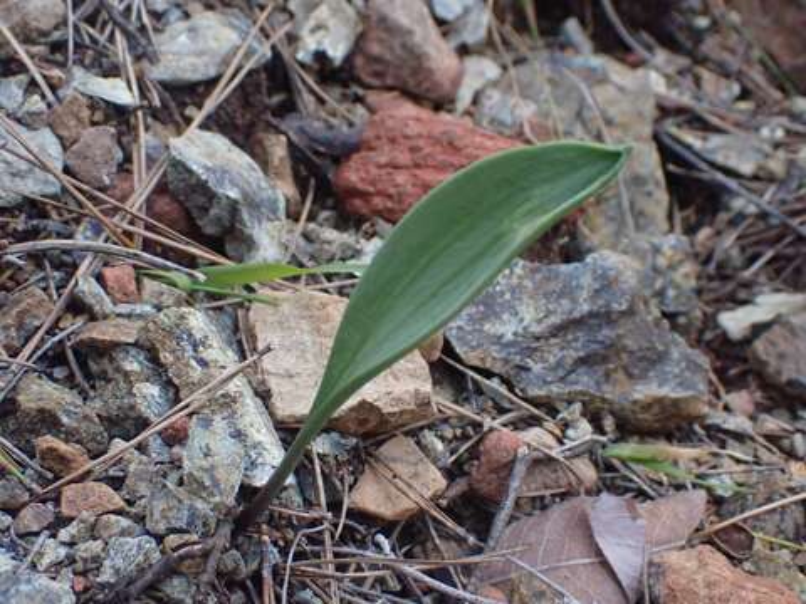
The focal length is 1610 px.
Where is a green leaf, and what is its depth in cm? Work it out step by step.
Pixel: (445, 264)
Edge pixels: (240, 519), (583, 143)
Size in pixels = sqrt((583 - 240)^2 + (519 - 143)^2) = 509 px
Physical size: about 9.0 cm
Depth = focal length * physical size / size in pixels = 1610 * 9.0 / 509 = 28.5 cm
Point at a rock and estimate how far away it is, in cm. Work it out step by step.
Pixel: (583, 343)
Edge pixels: (476, 302), (707, 390)
Size in pixels = sqrt((707 - 476)^2 + (390 - 302)^2) = 247 px
Physical size: about 6.2 cm
Depth = focal length * physical size / size in pixels = 1610 * 6.2 / 247 = 40.4 cm
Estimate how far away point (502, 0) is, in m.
0.526
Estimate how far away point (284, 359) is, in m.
0.363
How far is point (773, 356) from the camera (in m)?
0.442
